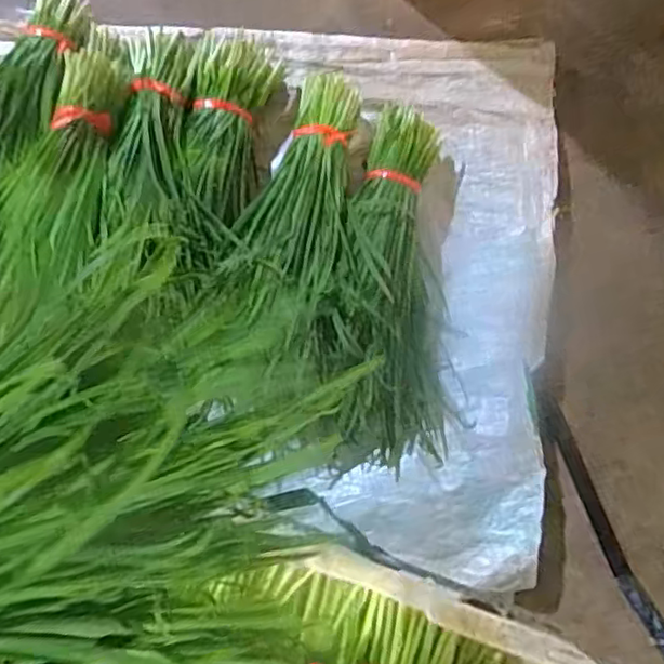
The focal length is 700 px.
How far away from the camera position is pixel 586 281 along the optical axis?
3.244ft

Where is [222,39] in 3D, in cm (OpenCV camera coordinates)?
(-17.2, -45.7, 109.5)

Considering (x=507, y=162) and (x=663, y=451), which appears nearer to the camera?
(x=663, y=451)

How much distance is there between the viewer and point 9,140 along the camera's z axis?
3.229ft

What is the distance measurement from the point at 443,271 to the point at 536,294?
137 millimetres

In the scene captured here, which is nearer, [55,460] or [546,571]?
[55,460]

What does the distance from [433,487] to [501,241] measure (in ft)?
1.210

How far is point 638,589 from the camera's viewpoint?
89.7cm

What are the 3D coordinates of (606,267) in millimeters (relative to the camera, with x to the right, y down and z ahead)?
(392, -92, 1001)

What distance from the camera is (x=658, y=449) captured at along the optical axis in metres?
0.943

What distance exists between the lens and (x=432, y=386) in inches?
38.58

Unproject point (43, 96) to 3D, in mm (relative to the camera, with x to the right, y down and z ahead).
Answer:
(-404, -330, 982)

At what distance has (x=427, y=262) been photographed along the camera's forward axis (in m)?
1.044

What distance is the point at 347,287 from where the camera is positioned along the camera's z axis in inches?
36.87

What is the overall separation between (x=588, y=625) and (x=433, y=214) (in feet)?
1.981

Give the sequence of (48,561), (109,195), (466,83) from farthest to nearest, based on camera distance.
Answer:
(466,83) → (109,195) → (48,561)

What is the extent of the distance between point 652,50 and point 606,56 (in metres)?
0.071

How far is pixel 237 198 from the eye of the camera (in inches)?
40.50

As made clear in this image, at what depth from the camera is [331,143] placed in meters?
1.008

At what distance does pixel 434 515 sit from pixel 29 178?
0.720 meters

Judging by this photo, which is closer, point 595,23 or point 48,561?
point 48,561

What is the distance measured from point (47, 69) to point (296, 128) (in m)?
0.368

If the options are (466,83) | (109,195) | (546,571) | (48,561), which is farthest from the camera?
(466,83)
